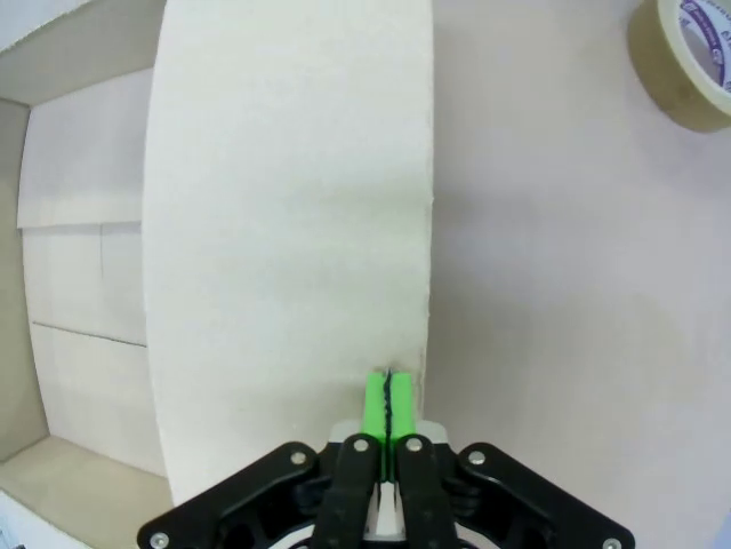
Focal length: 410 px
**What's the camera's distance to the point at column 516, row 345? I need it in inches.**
10

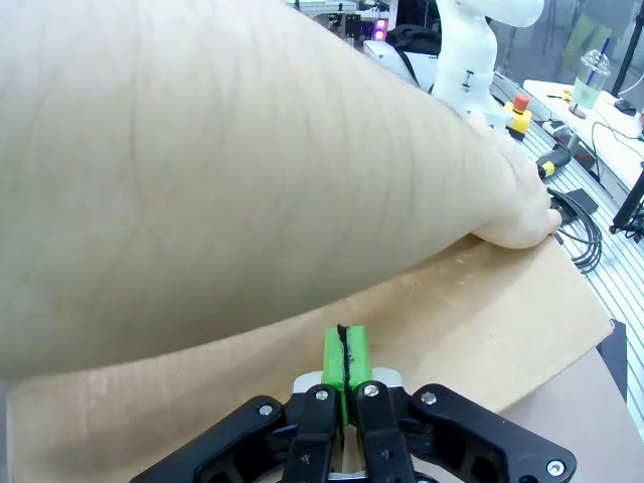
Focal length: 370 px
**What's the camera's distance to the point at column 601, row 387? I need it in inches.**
10

